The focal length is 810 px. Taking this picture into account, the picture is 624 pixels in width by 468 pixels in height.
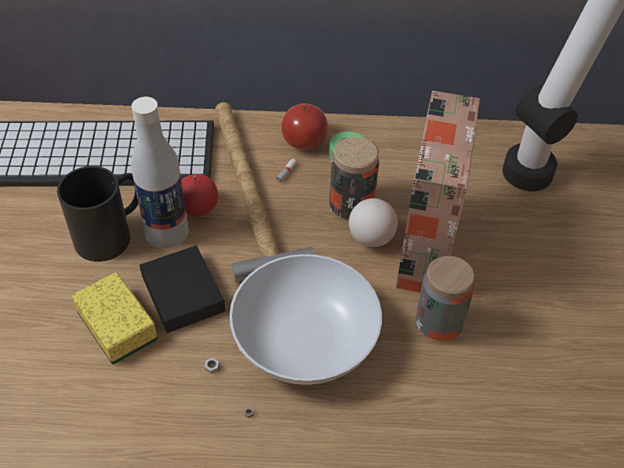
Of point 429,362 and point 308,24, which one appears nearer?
point 429,362

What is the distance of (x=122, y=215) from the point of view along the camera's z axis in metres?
1.072

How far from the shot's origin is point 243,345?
978 millimetres

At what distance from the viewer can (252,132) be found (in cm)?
126.6

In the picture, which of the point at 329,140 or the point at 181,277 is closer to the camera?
the point at 181,277

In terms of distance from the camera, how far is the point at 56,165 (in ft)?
3.893

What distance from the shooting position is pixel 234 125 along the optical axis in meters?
1.241

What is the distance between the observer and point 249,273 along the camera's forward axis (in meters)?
1.062

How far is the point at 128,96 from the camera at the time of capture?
1553 mm

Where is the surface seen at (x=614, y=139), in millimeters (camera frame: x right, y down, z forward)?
(477, -149, 1274)

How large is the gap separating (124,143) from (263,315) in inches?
14.79

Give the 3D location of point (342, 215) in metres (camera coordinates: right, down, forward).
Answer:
(0.044, -0.027, 1.142)

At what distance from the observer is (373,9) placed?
1.388 metres

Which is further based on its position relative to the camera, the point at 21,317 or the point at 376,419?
the point at 21,317

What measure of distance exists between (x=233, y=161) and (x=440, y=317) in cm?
40.5

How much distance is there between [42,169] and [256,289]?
39.1 centimetres

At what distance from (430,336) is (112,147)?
1.818 feet

